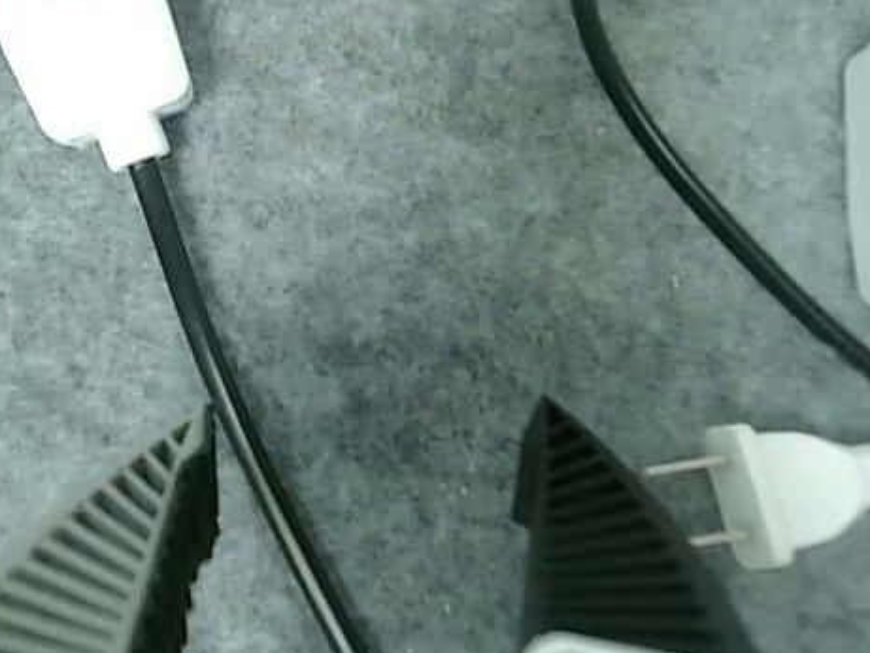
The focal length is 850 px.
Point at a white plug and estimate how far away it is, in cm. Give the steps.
Position in the image: (793, 489)
Opposite edges: (774, 567), (785, 433)
Size in the image = sqrt((785 - 774)^2 + (567 - 433)^2) = 134 px
Physical size ≈ 2.2 cm
Depth = focal length * physical size / size in the image = 850 * 2.2 / 134 = 14.0 cm
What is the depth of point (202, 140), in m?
0.166
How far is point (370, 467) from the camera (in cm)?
15.7
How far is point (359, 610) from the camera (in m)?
0.153
